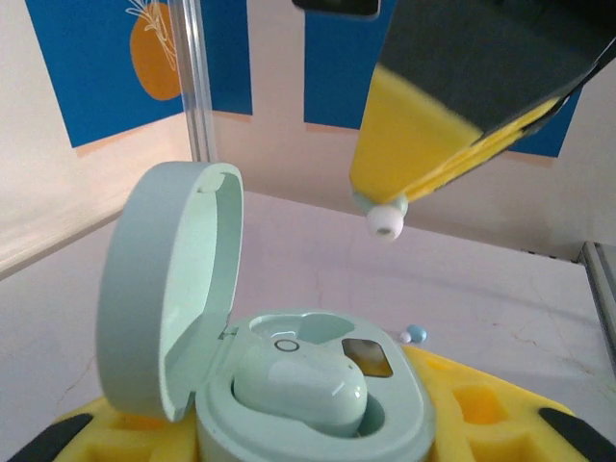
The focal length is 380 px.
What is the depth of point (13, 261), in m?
0.520
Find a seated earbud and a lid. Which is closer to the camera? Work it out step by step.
Seated earbud: at (294, 379), depth ~ 5.7 cm
Lid: at (187, 308), depth ~ 8.1 cm
Compare the depths: 5.7 < 8.1
Closer to the camera: seated earbud
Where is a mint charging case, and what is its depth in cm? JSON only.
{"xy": [141, 355], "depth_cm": 4.7}
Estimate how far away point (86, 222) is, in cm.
61.1
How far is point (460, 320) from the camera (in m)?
0.438
